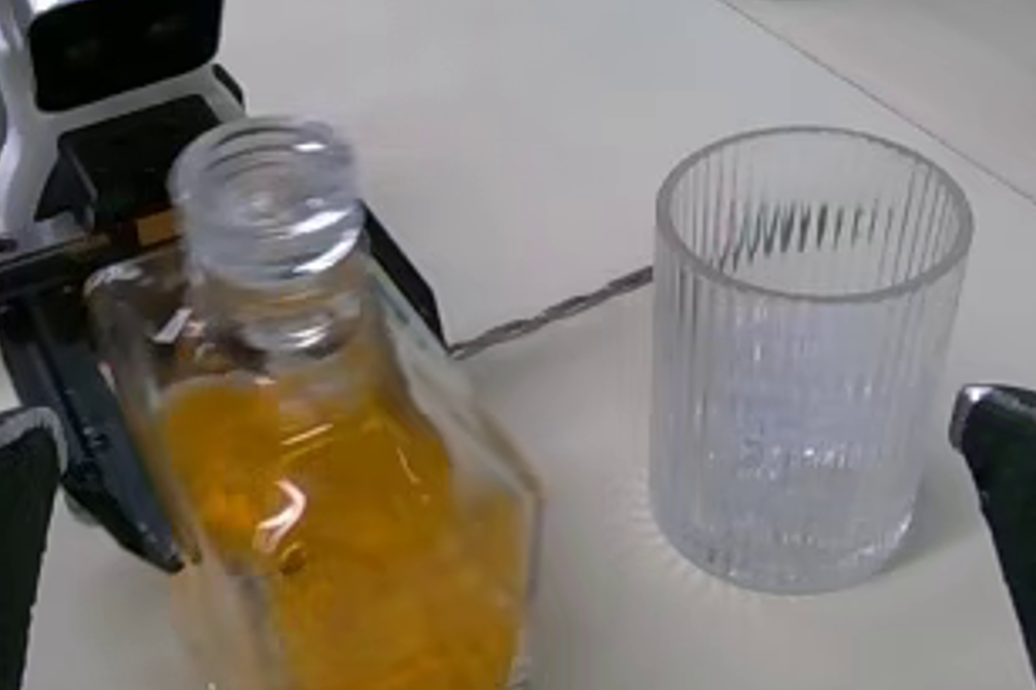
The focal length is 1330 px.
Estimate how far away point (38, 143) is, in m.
0.282
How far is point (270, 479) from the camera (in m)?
0.213
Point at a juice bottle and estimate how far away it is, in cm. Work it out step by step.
Position in the image: (354, 513)
Endpoints: (194, 555), (493, 425)
Size in pixels = √((493 - 194)² + (555 - 425)²) = 326 px
Physical size ≈ 5.6 cm
Depth = focal length × physical size / size in pixels = 1330 × 5.6 / 326 = 22.8 cm
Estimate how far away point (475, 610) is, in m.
0.228
